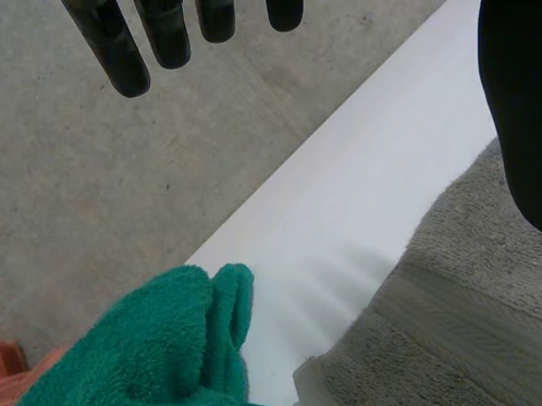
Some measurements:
farther-by the surface at (432, 251) vs the surface at (150, 392) ... 4.3 centimeters
far object the surface at (144, 400) vs the surface at (88, 148) ... the surface at (88, 148)
depth reading for the surface at (267, 98) ... 66.7 centimeters
sensor-to-surface at (214, 48) distance ... 63.2 centimeters
